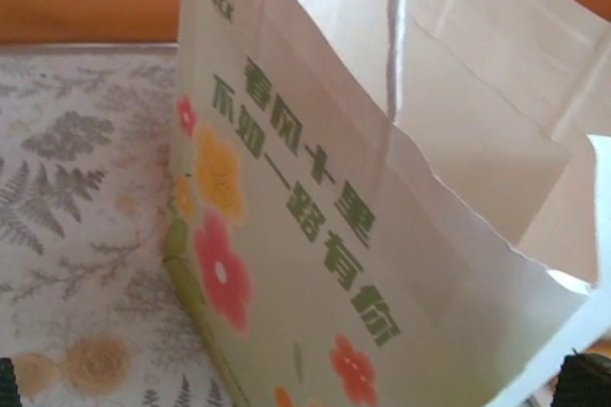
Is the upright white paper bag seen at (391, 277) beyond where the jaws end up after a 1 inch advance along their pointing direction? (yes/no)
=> yes
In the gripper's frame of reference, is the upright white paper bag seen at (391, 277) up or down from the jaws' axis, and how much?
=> down 0.027 m
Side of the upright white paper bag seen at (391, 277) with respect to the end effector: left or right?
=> right
